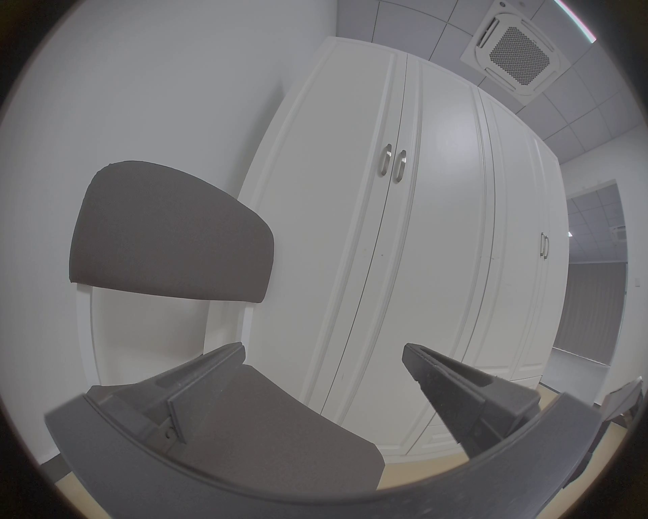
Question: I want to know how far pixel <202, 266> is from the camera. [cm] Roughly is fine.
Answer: Roughly 26 cm

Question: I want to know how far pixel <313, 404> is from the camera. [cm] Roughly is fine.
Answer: Roughly 43 cm

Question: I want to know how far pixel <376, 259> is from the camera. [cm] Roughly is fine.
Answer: Roughly 44 cm

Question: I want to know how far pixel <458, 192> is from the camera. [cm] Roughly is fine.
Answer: Roughly 44 cm

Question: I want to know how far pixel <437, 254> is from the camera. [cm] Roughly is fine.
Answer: Roughly 43 cm

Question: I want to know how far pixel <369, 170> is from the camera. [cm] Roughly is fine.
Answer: Roughly 44 cm

